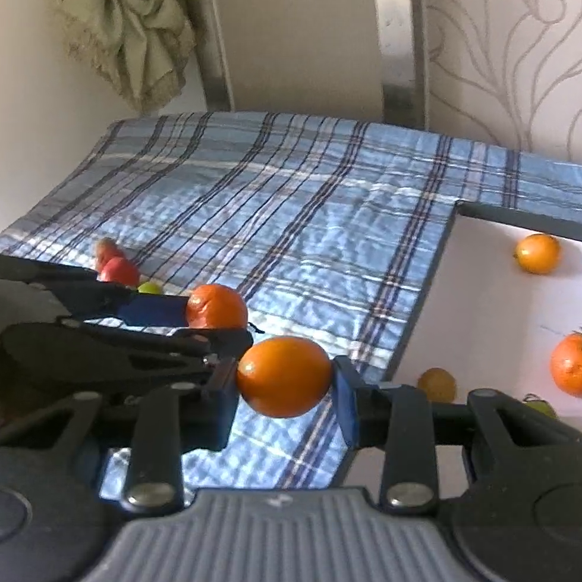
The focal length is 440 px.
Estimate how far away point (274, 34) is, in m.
0.631
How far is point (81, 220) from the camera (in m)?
0.492
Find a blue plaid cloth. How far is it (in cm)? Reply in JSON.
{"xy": [322, 217], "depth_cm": 42.1}
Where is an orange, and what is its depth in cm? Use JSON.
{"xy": [282, 373], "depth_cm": 12.5}
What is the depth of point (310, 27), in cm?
59.6
